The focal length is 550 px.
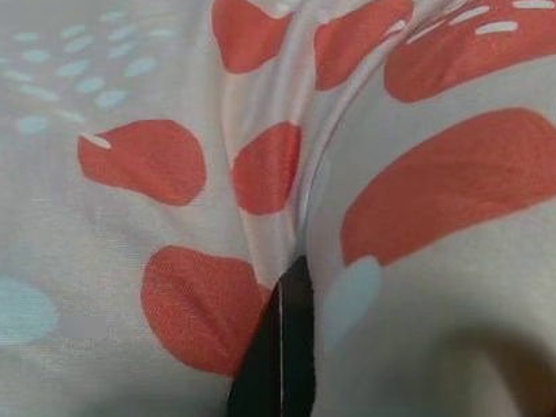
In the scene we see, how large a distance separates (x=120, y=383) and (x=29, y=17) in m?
0.102

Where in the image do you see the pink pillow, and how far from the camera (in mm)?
(117, 288), 87 mm

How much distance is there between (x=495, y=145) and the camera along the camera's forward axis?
0.060 metres

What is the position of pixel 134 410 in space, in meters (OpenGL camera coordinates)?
(-0.021, -0.030, -0.082)

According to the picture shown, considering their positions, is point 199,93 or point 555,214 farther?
point 199,93

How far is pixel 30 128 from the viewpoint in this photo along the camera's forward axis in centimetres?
10.6

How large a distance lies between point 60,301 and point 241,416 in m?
0.034

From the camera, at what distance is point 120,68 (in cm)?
12.2

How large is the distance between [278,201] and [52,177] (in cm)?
4.0

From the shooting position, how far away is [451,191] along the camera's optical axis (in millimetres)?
59

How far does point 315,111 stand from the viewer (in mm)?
110

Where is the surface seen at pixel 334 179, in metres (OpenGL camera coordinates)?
(0.009, 0.005, -0.087)

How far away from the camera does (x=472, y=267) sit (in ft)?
0.173

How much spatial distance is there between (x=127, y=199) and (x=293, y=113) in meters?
0.038

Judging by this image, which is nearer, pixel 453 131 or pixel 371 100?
pixel 453 131

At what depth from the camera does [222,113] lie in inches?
4.51

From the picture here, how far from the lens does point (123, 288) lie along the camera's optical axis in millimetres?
88
